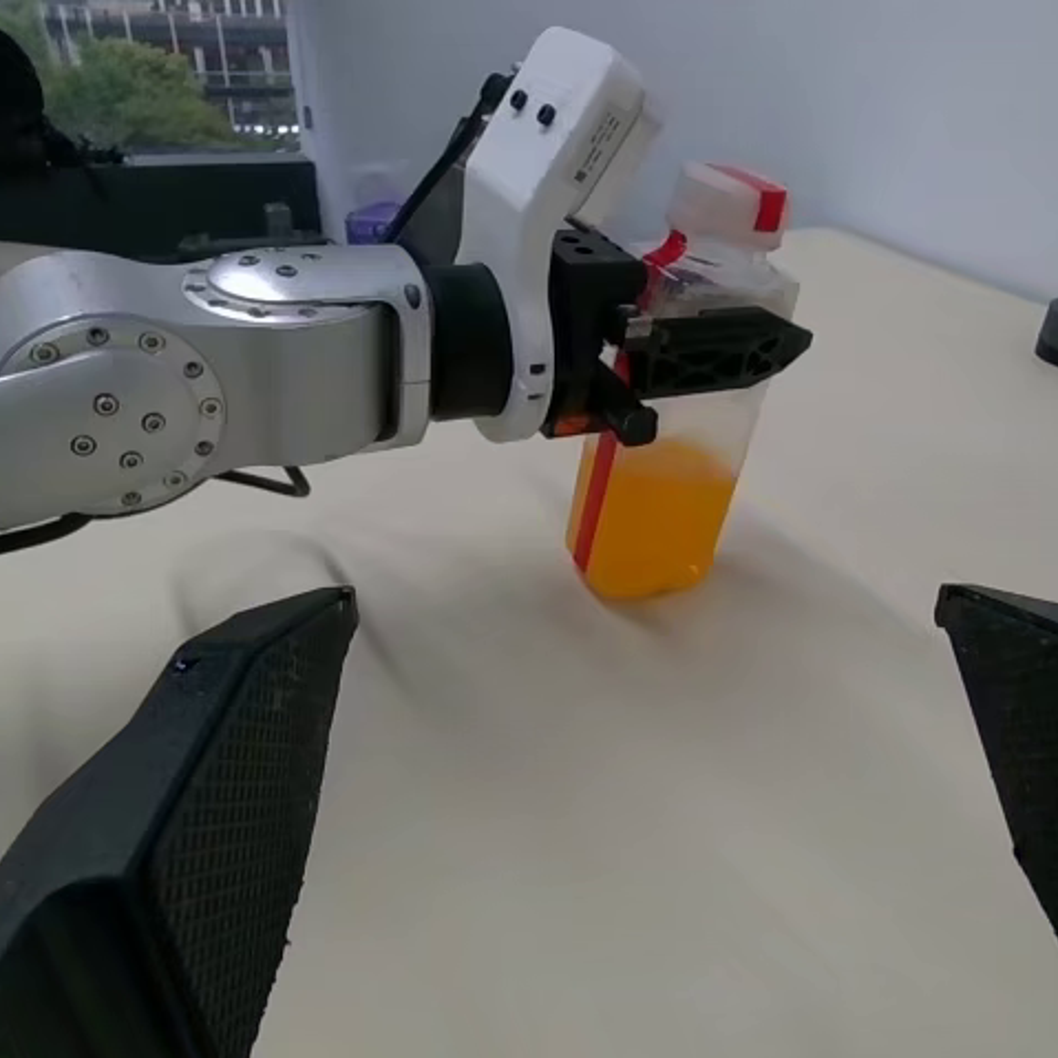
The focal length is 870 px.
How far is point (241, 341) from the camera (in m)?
0.23
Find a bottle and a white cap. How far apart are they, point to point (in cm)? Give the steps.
Bottle: pixel (712, 259), depth ≈ 29.4 cm
White cap: pixel (756, 199), depth ≈ 28.4 cm
Offset across the image ≈ 2.1 cm
Depth offset = 29.4 - 28.4 = 1.0 cm
Total distance = √(offset across the image² + depth offset²) = √(2.1² + 1.0²) = 2.3 cm
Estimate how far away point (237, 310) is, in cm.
23.1
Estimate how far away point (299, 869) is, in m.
0.08
